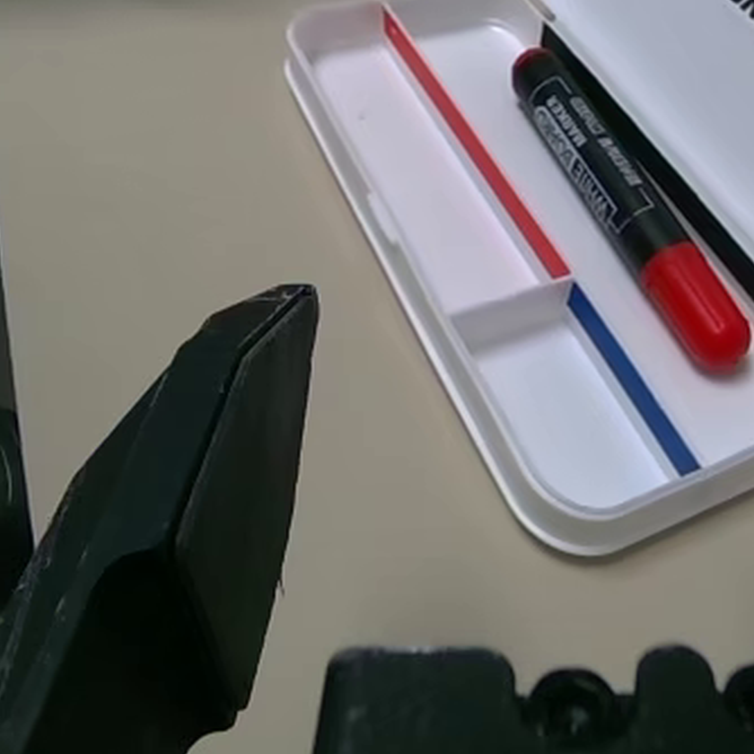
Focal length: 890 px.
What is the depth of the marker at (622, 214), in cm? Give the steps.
Physical size: about 1.7 cm
Edge pixels: (603, 228), (655, 192)
Size in the image = sqrt((655 - 603)^2 + (228 - 192)^2) = 63 px
Distance = focal length * physical size / size in the image = 890 * 1.7 / 63 = 24.0 cm
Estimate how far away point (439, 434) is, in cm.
20.3
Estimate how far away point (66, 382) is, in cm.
20.3
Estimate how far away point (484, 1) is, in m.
0.32
